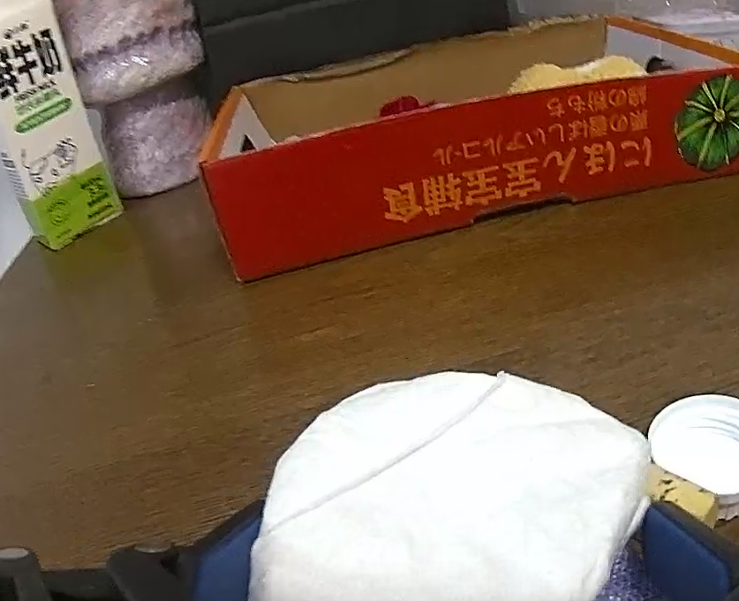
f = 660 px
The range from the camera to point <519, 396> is 15.4 centimetres.
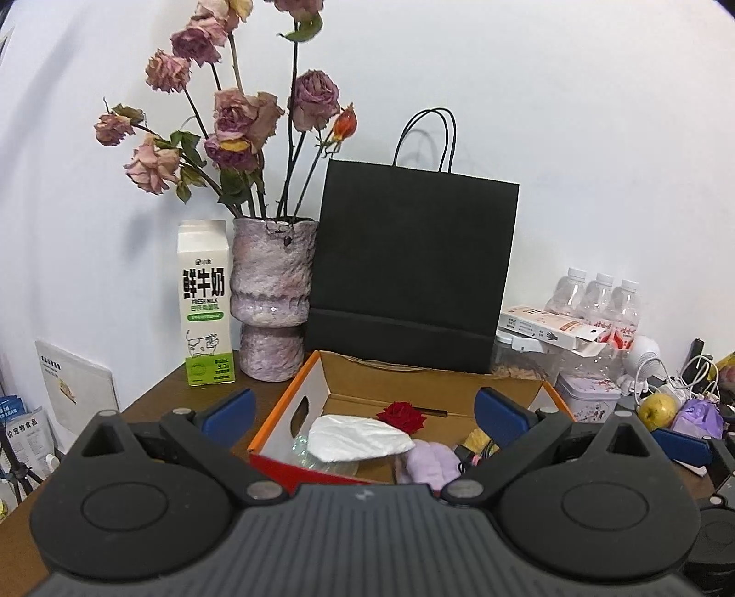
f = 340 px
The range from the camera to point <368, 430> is 31.7 centimetres.
